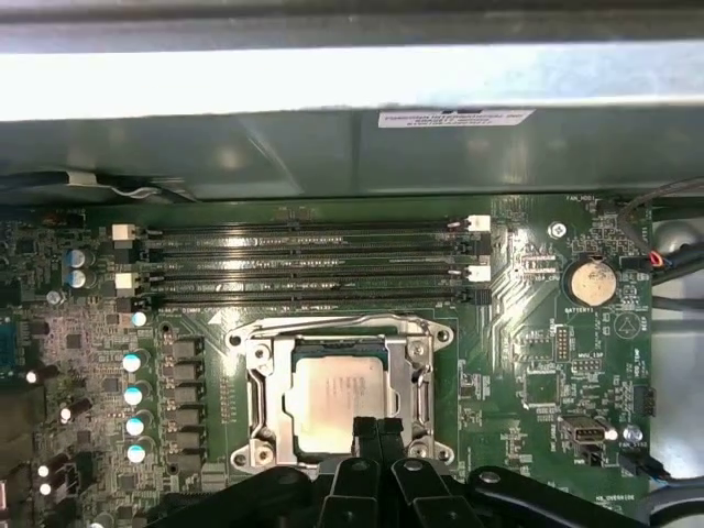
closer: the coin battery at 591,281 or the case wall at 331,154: case wall
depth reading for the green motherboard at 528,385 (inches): 8
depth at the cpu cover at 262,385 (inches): 8
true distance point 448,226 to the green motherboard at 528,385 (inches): 3
